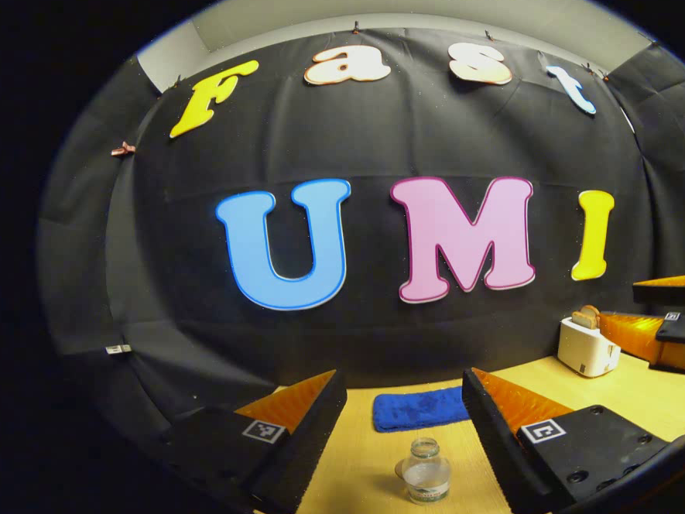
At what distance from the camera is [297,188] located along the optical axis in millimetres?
555

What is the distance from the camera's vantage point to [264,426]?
7.4 cm

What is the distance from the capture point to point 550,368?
0.50m

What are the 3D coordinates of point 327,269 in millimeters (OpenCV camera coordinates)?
(-36, 32, 559)

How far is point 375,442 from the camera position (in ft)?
1.36

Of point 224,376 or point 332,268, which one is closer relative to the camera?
point 332,268

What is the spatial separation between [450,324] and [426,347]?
0.303 ft

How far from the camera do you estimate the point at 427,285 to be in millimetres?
540

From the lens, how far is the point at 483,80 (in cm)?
46.3

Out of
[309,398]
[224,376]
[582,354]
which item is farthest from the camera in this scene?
[224,376]

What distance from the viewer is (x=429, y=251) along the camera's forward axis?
0.53m

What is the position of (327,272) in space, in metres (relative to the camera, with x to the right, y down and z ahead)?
(-0.034, 0.038, 0.559)

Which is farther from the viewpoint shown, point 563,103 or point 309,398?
point 563,103

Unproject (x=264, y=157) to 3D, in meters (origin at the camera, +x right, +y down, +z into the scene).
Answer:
(-0.213, -0.279, 0.571)

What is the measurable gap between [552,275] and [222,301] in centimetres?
91.1

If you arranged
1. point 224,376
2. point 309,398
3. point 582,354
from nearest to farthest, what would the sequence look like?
point 309,398, point 582,354, point 224,376

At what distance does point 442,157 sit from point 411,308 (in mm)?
414

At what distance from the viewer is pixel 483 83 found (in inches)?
18.27

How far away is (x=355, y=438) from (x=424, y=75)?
3.520ft

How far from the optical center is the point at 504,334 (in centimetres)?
54.9

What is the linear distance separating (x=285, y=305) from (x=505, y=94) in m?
0.89

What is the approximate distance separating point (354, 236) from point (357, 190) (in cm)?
11.7

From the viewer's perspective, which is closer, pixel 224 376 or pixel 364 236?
pixel 364 236
